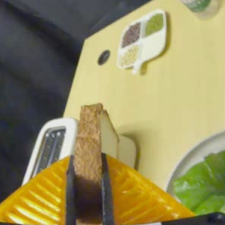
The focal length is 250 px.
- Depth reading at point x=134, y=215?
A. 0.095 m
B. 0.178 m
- A
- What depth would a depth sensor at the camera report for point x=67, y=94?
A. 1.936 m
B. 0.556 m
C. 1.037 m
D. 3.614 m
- C
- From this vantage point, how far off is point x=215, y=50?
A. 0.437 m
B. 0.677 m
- A
